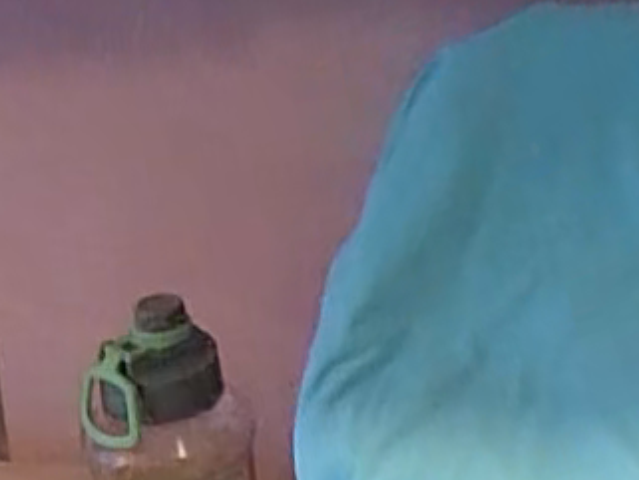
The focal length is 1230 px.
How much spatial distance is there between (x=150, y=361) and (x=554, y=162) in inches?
11.09

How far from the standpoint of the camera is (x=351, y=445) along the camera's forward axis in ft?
2.286

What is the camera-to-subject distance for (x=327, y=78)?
34.29 inches

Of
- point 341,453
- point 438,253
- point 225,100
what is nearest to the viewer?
point 341,453

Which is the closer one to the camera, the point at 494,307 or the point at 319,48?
the point at 494,307

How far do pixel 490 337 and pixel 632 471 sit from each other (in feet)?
0.390

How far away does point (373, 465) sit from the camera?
0.687 m

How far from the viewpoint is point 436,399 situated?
0.708 meters

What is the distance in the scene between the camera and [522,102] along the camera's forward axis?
0.799 metres

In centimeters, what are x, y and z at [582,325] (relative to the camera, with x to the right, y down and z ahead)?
(15.0, 4.9, 72.6)

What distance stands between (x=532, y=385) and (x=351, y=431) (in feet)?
0.346

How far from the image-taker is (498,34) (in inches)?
31.31

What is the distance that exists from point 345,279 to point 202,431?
13.2 cm

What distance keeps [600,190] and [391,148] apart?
0.133m

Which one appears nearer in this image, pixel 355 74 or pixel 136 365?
pixel 136 365

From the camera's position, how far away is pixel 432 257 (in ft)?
2.532

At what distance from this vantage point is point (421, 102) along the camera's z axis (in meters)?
0.823

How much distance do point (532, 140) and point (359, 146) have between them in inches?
6.30

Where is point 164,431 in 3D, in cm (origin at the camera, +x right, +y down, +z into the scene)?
(-9.6, 11.9, 75.9)

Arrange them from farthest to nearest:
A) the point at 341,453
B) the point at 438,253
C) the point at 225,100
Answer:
the point at 225,100
the point at 438,253
the point at 341,453

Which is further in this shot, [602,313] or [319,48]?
[319,48]

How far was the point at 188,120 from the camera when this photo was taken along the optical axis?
0.890 m

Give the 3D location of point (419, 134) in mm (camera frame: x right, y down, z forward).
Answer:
(63, -67, 803)
